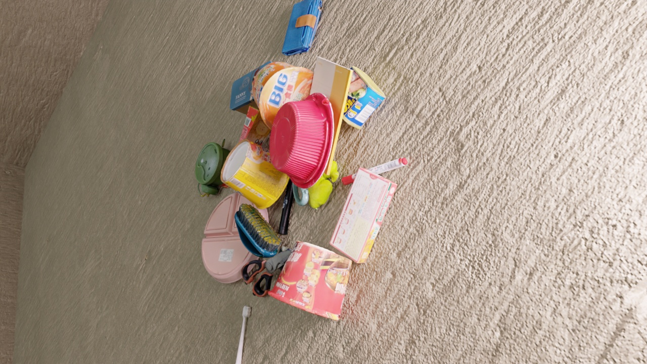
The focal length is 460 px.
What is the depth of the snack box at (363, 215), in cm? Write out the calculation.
Edge pixels: (379, 175), (345, 256)
Real size across the view ≈ 15.8 cm
Size in pixels = √((379 - 345)² + (256 - 175)²) = 88 px
Depth = focal length · real size / size in pixels = 460 · 15.8 / 88 = 82.6 cm
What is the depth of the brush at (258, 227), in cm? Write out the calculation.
Edge pixels: (239, 207), (276, 254)
Real size across the view ≈ 13.1 cm
Size in pixels = √((276 - 239)² + (254 - 207)²) = 60 px
Depth = focal length · real size / size in pixels = 460 · 13.1 / 60 = 100.4 cm
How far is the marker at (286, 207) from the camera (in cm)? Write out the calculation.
Edge pixels: (291, 181), (282, 235)
Real size across the view ≈ 11.9 cm
Size in pixels = √((291 - 282)² + (235 - 181)²) = 55 px
Depth = focal length · real size / size in pixels = 460 · 11.9 / 55 = 99.5 cm
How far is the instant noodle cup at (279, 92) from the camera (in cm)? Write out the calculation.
Edge pixels: (260, 116), (312, 71)
Real size across the view ≈ 15.1 cm
Size in pixels = √((312 - 260)² + (116 - 71)²) = 69 px
Depth = focal length · real size / size in pixels = 460 · 15.1 / 69 = 100.7 cm
